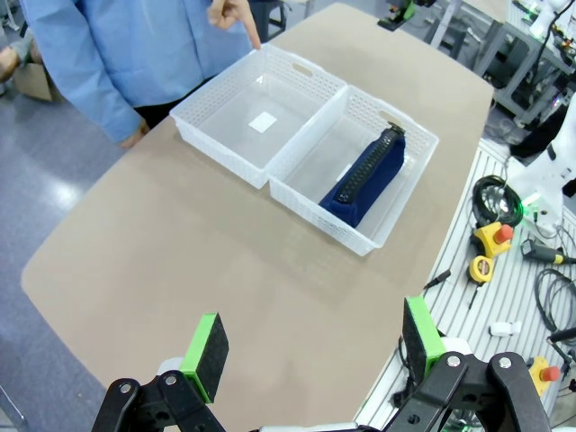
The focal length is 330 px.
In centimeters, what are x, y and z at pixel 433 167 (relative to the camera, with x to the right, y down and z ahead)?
(30.9, -11.7, 65.2)

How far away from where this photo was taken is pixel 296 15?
2.188 meters

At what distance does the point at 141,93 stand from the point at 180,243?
0.350 metres

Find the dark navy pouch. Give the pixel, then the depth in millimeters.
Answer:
(367, 175), 516 millimeters

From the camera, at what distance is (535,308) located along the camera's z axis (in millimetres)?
673

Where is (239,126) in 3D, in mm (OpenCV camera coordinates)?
(-100, -192, 634)

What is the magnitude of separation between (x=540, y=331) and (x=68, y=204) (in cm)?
204.1

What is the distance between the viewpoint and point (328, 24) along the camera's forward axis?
0.850 m

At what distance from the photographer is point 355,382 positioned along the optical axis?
0.451 m

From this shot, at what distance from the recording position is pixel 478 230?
0.708 metres

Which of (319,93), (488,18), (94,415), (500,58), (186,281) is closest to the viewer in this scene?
(186,281)

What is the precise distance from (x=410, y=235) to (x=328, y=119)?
274 mm

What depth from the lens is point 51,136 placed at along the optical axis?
163.5cm

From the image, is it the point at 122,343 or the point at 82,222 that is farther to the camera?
the point at 82,222

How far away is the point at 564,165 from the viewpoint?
608 mm

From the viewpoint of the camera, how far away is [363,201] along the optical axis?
55.5cm

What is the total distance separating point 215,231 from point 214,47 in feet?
1.421

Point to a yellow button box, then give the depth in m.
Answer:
(493, 238), 0.680 m

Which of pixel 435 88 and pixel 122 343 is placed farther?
pixel 435 88
